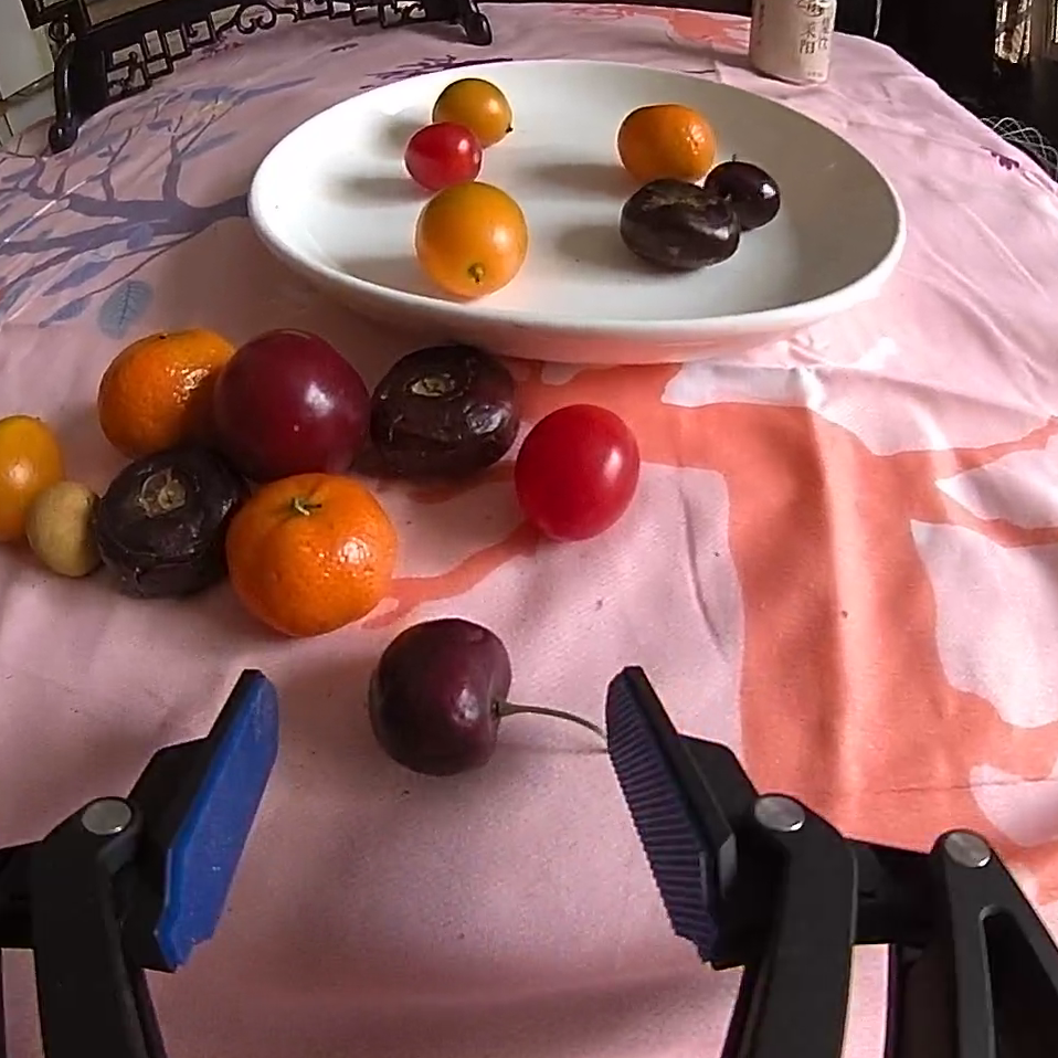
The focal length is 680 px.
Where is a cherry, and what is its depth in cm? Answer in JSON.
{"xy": [441, 698], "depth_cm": 11.8}
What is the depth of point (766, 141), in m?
0.260
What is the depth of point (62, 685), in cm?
15.0
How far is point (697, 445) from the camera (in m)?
0.177
